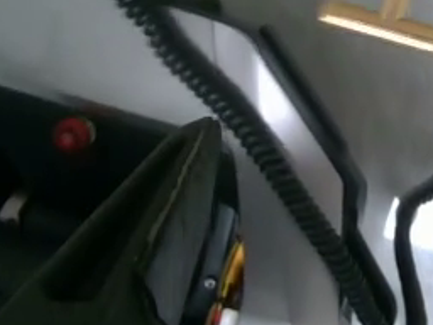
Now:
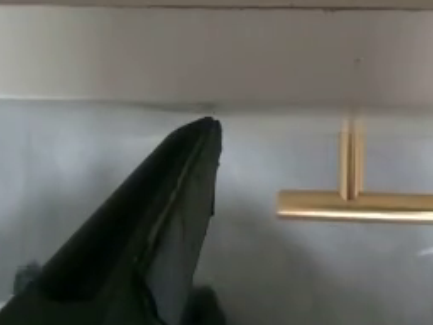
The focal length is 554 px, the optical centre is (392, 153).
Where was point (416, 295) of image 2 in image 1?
[417, 59]
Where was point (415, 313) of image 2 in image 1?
[411, 76]
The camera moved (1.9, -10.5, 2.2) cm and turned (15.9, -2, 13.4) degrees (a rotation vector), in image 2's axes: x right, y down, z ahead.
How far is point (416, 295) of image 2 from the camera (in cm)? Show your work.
Same point in image 1: (417, 59)
Lens distortion: small
Without the rotation = (417, 59) rotated by (-15.9, 2, -13.4) degrees = (432, 207)
Disparity in y = 207 - 295 = -88 px
Pixels from centre = 207 - 153 = 54 px
Depth = (focal length * move down - pixels from centre * move ahead) / disparity = (554 * (-10.5) - 54 * 2.2) / (-88) = (-5817 - 118.8) / (-88) = -5935.8 / (-88) = 67.5 cm
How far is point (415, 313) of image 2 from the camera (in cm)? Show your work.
Same point in image 1: (411, 76)
Lens distortion: small
Without the rotation = (411, 76) rotated by (-15.9, 2, -13.4) degrees = (430, 225)
Disparity in y = 225 - 313 = -88 px
Pixels from centre = 225 - 153 = 72 px
Depth = (focal length * move down - pixels from centre * move ahead) / disparity = (554 * (-10.5) - 72 * 2.2) / (-88) = (-5817 - 158.4) / (-88) = -5975.4 / (-88) = 67.9 cm
